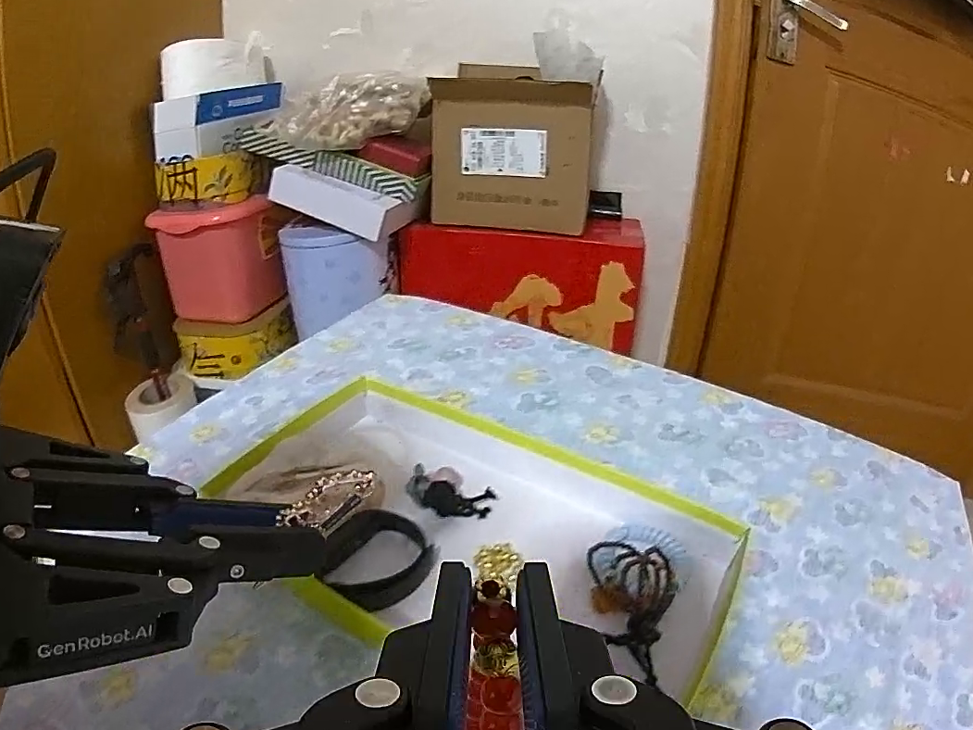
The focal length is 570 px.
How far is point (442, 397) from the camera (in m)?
0.440
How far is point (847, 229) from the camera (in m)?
0.821
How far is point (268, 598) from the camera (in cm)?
28.1
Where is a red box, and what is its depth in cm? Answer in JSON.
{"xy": [555, 282], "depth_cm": 88.6}
